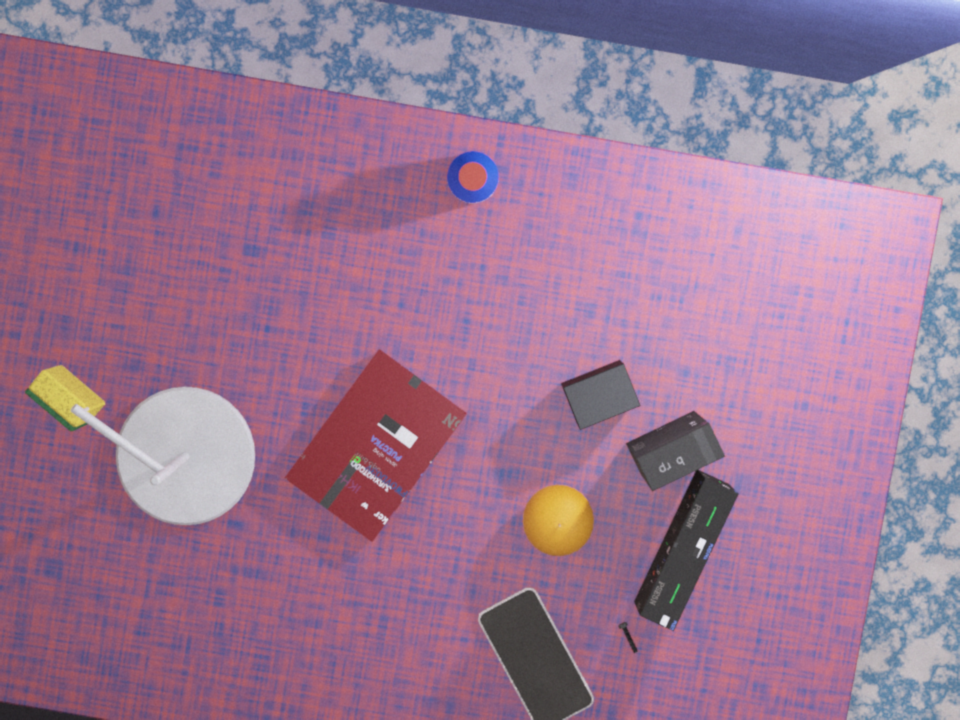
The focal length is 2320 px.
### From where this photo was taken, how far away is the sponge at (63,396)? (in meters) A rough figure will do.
2.4 m

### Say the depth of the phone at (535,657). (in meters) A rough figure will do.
2.6 m

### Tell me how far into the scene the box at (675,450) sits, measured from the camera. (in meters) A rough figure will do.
2.4 m

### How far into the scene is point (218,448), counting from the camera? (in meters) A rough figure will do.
2.6 m

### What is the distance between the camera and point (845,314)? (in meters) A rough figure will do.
2.6 m

